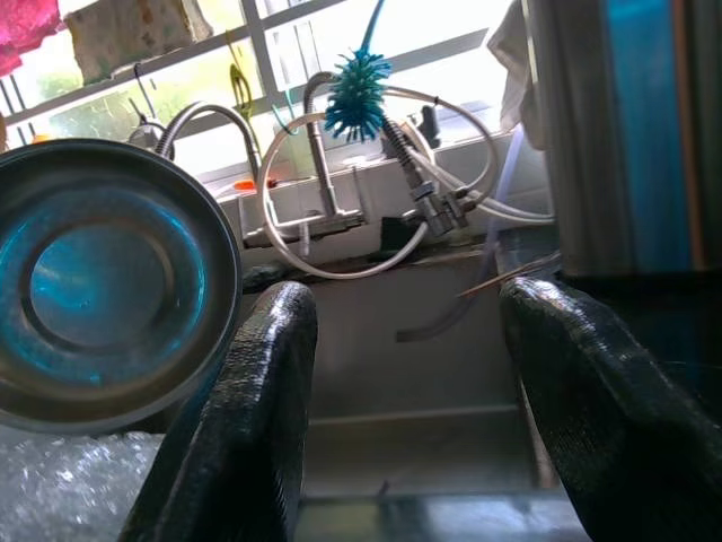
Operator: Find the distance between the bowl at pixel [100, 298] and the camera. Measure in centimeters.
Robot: It's 34.3 cm away.
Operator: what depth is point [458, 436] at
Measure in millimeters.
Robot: That's 572 mm.
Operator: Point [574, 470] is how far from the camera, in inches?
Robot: It's about 2.8 in away.
